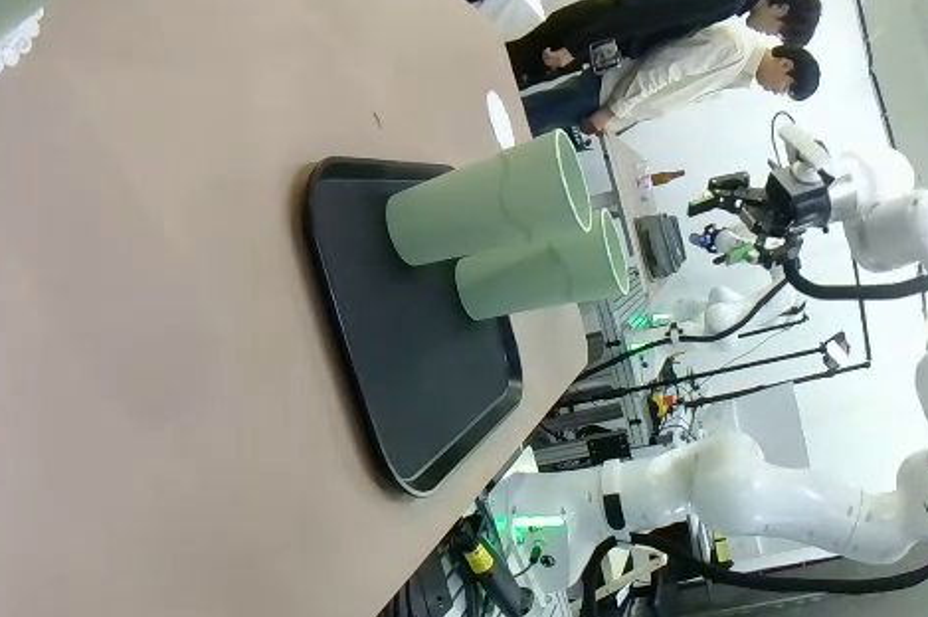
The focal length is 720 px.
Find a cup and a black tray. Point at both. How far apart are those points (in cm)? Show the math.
Cup: at (519, 196), depth ≈ 52.2 cm
Black tray: at (436, 374), depth ≈ 62.6 cm
Offset in the image plane ≈ 14.9 cm
Depth offset = 62.6 − 52.2 = 10.4 cm
Distance = √(offset in the image plane² + depth offset²) = √(14.9² + 10.4²) = 18.2 cm
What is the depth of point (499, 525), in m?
0.936
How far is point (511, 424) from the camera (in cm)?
78.8
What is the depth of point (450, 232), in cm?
55.1
